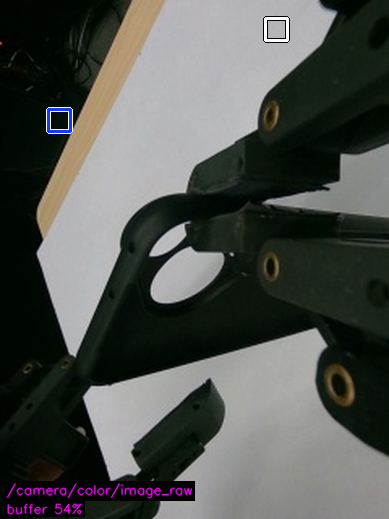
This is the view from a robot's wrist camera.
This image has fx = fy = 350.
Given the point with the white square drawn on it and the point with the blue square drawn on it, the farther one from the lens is the point with the blue square drawn on it.
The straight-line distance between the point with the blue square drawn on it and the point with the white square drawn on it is 147.7 cm.
